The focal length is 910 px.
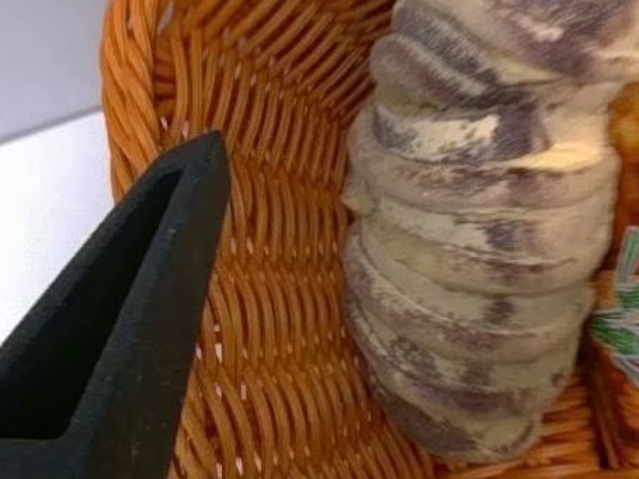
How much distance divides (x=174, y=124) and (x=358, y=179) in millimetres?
45

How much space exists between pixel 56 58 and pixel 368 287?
0.136m

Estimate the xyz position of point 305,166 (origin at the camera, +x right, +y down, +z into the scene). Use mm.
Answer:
(-3, -20, 254)

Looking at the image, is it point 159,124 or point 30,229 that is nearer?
point 159,124

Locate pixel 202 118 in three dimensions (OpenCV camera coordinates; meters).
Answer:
(-0.027, -0.029, 0.224)

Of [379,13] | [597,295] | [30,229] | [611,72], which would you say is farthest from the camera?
[30,229]

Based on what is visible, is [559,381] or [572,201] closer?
[572,201]

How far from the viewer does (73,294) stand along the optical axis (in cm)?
9.0

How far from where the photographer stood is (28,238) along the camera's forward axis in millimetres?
331

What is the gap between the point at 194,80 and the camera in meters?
0.223

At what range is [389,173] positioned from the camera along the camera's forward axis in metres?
0.195

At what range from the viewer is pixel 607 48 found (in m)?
0.170

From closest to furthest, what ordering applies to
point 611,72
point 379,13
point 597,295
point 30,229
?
point 611,72 < point 597,295 < point 379,13 < point 30,229

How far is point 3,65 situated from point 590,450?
0.204m

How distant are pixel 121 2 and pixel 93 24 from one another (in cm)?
5.5

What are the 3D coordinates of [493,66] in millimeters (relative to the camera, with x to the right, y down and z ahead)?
(34, -34, 175)

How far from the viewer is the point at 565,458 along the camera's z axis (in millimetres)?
240

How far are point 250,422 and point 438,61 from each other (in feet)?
0.300

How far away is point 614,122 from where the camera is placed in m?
0.192

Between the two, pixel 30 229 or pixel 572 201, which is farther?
pixel 30 229

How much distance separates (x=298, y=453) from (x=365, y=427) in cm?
2.8

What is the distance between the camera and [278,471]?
211 mm

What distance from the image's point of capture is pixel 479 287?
0.616 feet
